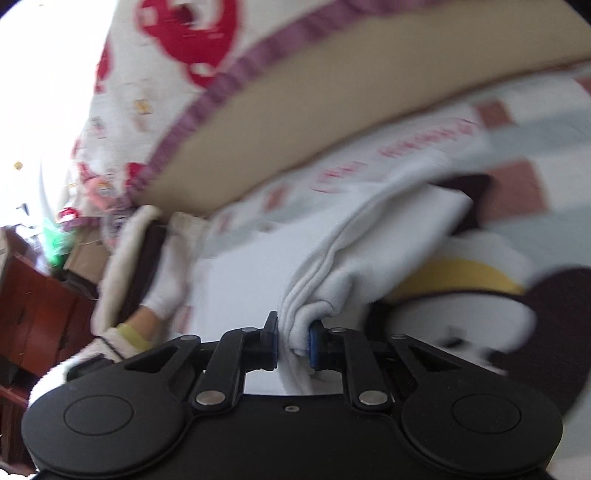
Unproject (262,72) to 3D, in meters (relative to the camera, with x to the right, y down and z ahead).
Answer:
(-0.048, -0.290, 0.361)

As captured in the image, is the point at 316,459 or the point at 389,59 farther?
the point at 389,59

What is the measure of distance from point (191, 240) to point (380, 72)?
657 mm

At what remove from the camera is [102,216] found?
0.931 m

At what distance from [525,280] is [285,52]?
40.7 cm

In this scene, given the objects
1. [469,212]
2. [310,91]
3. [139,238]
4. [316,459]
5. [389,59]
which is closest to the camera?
[316,459]

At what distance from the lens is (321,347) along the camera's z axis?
9.2 cm

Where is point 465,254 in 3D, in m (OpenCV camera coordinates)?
(0.153, 0.000, 0.206)

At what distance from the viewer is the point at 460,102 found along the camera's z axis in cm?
29.8

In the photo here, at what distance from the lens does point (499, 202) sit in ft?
0.669

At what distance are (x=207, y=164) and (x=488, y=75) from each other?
0.630 m

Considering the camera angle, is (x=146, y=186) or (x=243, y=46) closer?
(x=243, y=46)

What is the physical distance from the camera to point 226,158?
60.0 centimetres

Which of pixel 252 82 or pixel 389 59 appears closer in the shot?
pixel 389 59

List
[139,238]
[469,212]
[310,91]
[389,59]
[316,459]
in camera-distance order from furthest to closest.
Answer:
[139,238] → [310,91] → [389,59] → [469,212] → [316,459]

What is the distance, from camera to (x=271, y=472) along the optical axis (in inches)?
1.40

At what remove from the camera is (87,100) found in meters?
0.543

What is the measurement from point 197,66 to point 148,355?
0.494 m

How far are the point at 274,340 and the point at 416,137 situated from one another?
0.363 meters

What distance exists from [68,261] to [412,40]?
134.2 centimetres

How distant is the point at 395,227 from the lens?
0.140 metres

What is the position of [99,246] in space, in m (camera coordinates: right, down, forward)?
(-0.868, -0.038, 1.000)

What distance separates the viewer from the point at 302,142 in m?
0.508
